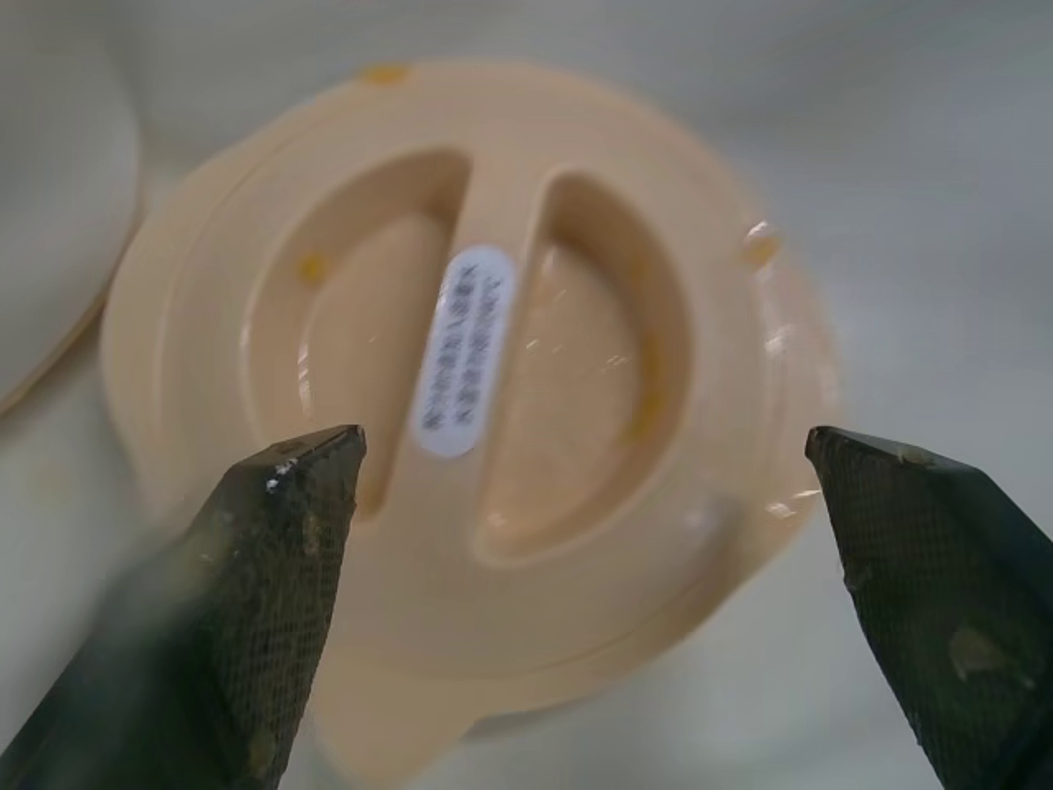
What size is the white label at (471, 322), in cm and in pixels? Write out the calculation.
Physical size ≈ 4.0 cm
Endpoints: (440, 456), (490, 243)
Apparent size = √((490 − 440)² + (456 − 243)²) = 219 px
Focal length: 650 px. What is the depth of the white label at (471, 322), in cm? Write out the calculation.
Distance from the camera = focal length × physical size ÷ apparent size = 650 × 4.0 ÷ 219 = 11.9 cm
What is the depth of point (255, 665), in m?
0.062
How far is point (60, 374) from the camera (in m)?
0.136
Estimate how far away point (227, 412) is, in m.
0.115
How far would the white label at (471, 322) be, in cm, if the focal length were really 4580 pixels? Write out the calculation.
Distance from the camera = focal length × physical size ÷ apparent size = 4580 × 4.0 ÷ 219 = 83.7 cm
